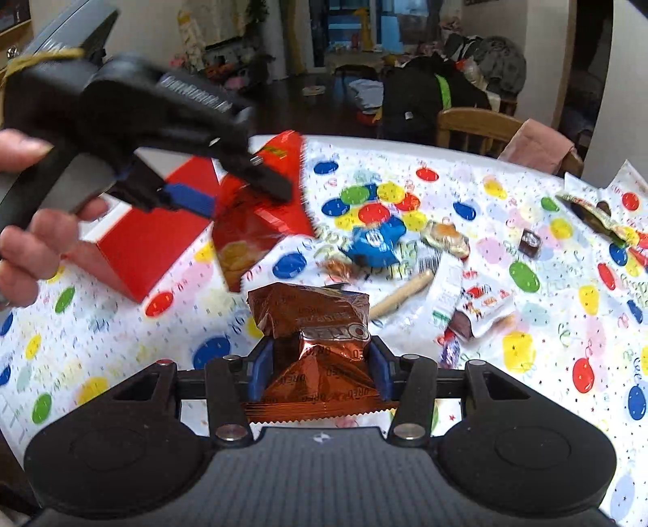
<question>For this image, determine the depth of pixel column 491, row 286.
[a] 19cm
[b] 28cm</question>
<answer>b</answer>
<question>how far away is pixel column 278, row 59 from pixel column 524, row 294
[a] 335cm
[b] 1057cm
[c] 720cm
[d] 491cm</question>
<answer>d</answer>
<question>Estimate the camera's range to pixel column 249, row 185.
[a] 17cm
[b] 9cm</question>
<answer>a</answer>
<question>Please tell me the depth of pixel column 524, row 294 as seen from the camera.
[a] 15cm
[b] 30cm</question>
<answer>b</answer>
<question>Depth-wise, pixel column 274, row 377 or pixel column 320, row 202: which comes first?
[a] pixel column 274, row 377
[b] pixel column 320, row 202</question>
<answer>a</answer>
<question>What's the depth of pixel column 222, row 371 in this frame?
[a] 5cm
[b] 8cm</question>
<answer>b</answer>
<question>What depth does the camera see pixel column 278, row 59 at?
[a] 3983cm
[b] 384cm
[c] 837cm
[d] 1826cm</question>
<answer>b</answer>
